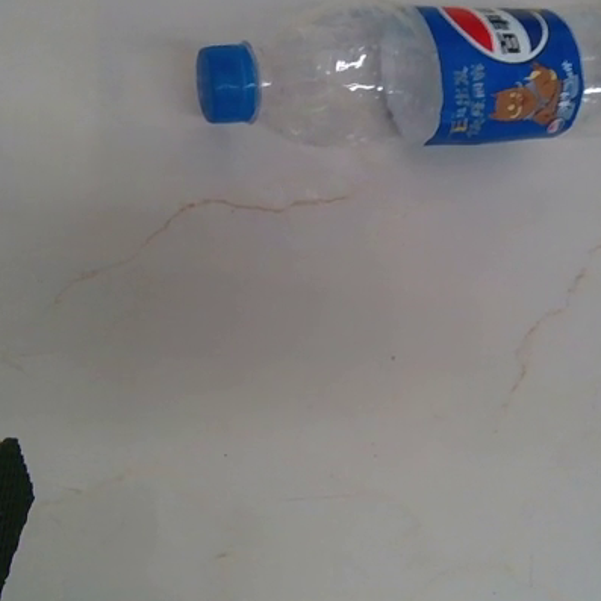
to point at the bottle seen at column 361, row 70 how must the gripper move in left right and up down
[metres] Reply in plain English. Shift 0.019 m to the right and 0.032 m up.
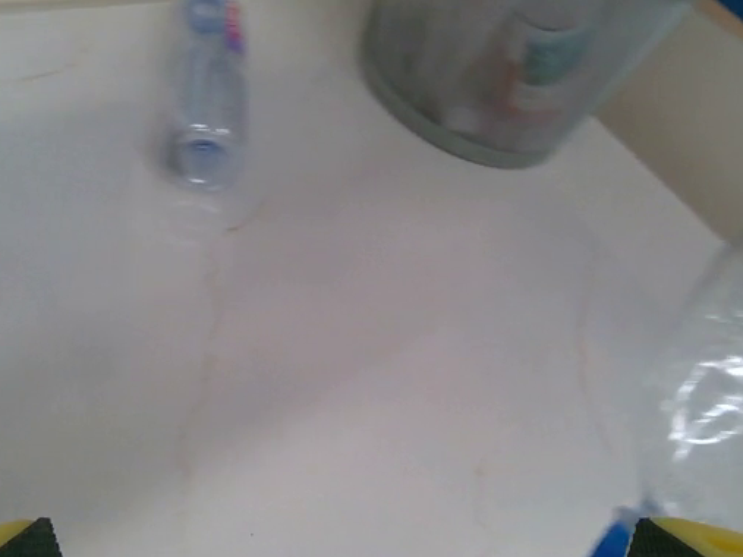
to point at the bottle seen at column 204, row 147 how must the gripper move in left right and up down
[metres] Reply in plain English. Shift 0.078 m to the left and 0.024 m up.
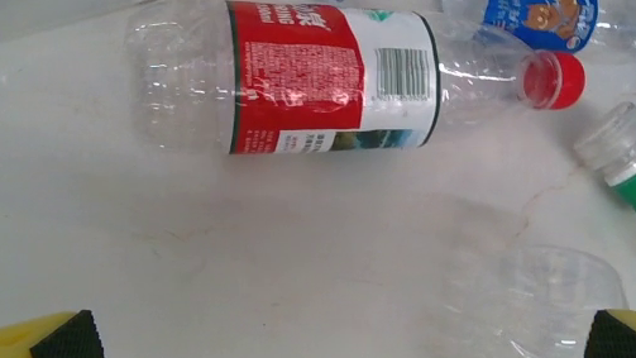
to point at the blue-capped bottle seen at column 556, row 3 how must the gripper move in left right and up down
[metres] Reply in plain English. Shift 0.124 m to the right and 0.026 m up.
